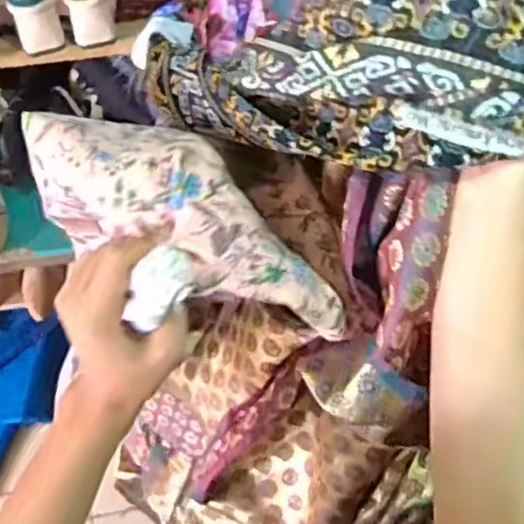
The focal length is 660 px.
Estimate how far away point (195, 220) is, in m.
0.381
